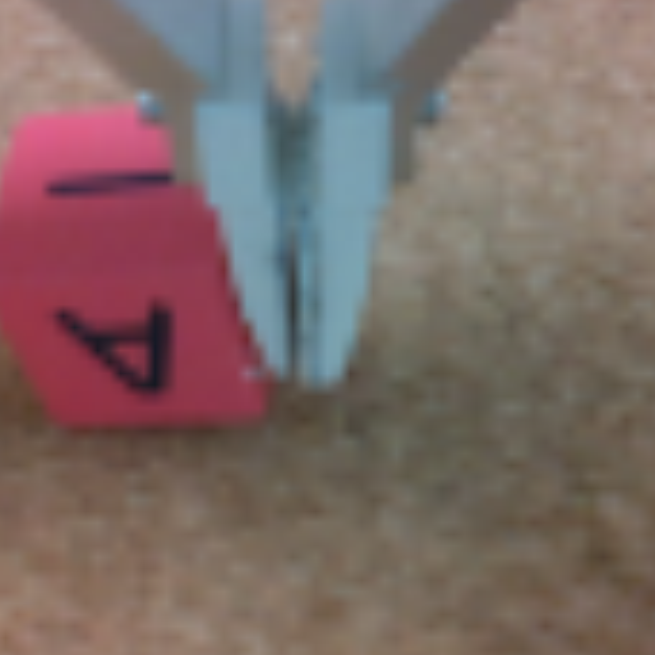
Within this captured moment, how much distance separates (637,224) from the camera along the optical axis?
0.718ft

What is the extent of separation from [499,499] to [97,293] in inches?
4.00

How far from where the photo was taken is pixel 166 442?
0.621 ft

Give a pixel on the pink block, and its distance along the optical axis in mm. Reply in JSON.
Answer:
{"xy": [97, 270], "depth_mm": 242}

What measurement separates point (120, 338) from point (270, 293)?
1.78 inches

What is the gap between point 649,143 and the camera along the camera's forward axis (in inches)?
9.11

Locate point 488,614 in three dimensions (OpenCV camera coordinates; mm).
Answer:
(23, 41, 173)

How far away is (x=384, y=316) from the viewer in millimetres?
205

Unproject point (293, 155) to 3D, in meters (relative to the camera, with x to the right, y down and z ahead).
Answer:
(-0.006, -0.032, 0.224)

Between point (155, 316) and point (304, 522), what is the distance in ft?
0.279

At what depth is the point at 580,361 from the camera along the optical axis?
20.0cm

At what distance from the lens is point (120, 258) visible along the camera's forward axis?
0.793 feet

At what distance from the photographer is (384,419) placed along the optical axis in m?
0.193

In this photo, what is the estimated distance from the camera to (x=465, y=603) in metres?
0.174

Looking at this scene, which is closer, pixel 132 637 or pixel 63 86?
pixel 132 637

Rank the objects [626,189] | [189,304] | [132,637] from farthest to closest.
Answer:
[189,304], [626,189], [132,637]

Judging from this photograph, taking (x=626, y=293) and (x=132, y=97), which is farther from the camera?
(x=132, y=97)

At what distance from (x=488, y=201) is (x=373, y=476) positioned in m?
0.063
